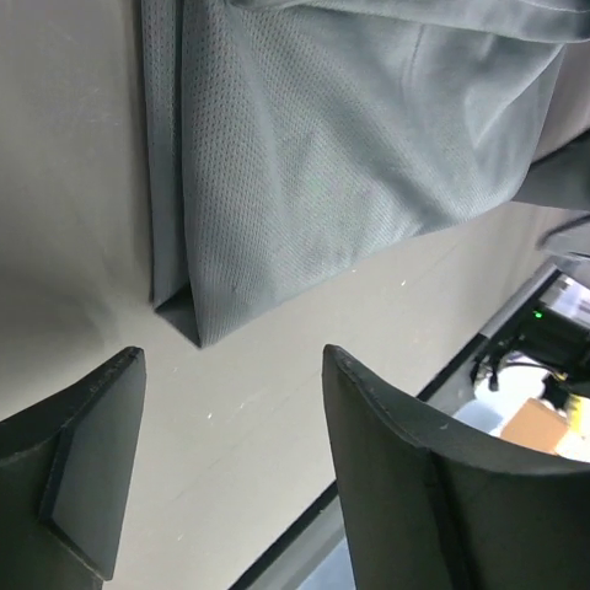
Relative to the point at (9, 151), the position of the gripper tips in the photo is lower.
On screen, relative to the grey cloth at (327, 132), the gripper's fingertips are lower.
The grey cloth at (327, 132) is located 8 centimetres from the end effector's fingertips.
